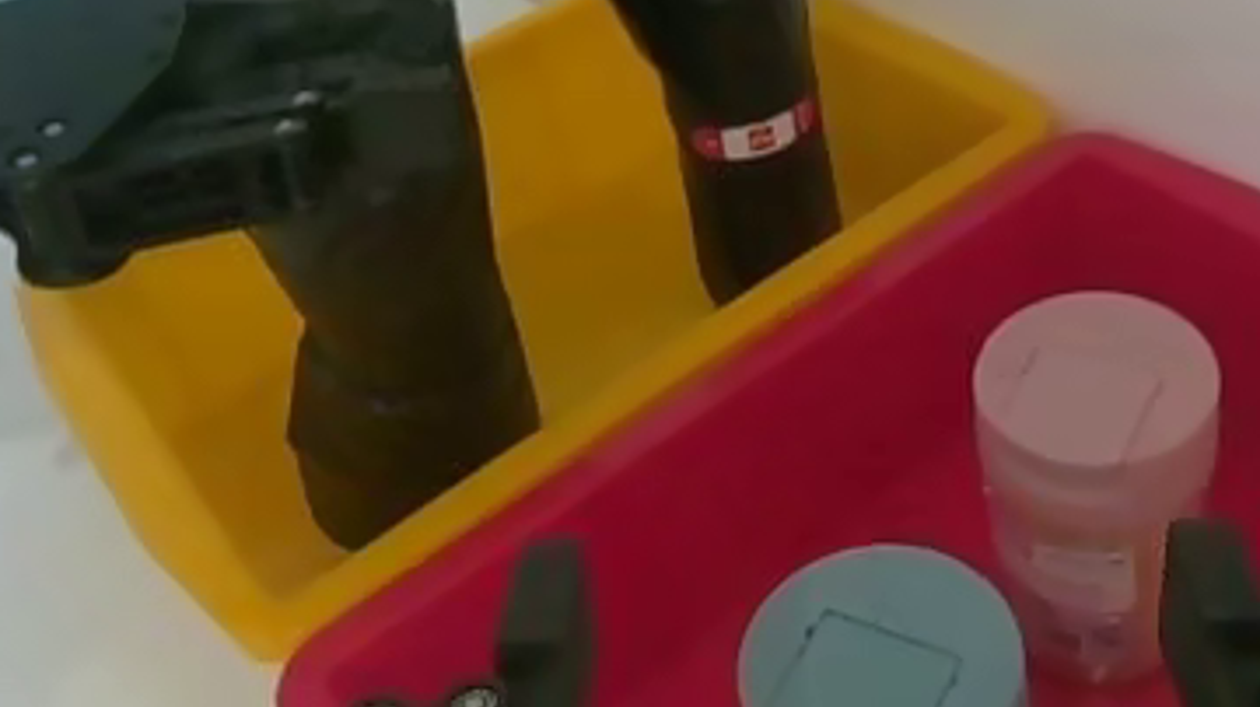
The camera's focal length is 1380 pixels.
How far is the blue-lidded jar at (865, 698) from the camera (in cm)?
23.1
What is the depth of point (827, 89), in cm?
44.2
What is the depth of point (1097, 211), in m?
0.368
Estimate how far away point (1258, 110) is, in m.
0.336
